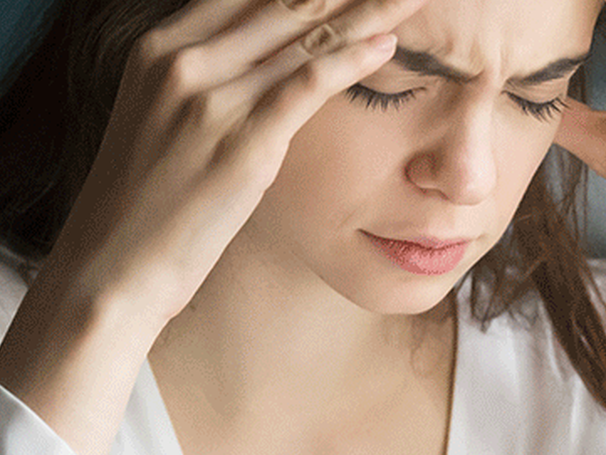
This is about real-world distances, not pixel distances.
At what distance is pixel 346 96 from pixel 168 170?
0.13m

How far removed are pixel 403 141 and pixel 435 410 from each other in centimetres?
27

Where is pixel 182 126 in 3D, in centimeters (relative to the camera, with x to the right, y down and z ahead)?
(-6, -5, 87)

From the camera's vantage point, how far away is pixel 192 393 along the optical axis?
1130 millimetres

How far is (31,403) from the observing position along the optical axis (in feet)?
2.77

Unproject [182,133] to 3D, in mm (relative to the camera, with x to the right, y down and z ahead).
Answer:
(-57, -44, 873)

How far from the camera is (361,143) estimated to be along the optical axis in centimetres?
96

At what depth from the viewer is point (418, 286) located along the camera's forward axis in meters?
0.98

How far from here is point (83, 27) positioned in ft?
3.57

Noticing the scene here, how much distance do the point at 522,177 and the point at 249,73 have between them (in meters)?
0.19

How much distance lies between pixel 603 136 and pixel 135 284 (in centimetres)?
34

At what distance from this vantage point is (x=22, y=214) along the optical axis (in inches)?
44.8

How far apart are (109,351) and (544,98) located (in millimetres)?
289

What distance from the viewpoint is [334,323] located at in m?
1.15

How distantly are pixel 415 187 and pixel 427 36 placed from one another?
8 cm

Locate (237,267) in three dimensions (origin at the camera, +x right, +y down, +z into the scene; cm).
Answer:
(-4, 2, 113)

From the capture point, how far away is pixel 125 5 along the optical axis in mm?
1035

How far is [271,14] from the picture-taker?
2.96 feet
